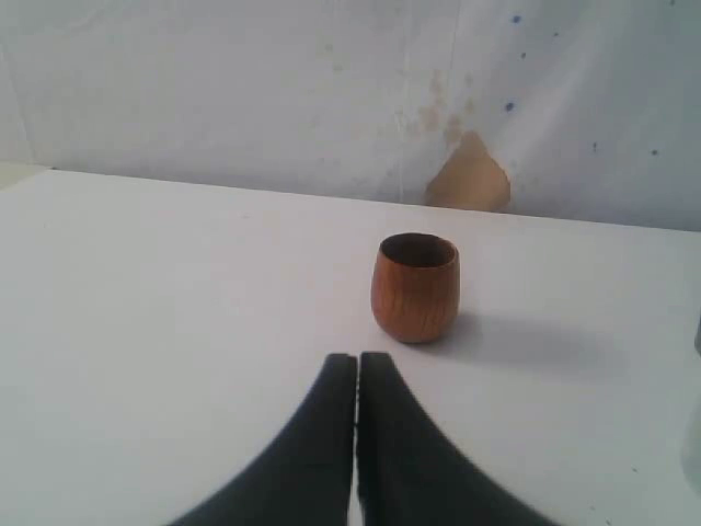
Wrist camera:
How wide do my fingers need to spread to hold the brown cup at <414, 295>?
=> 72 millimetres
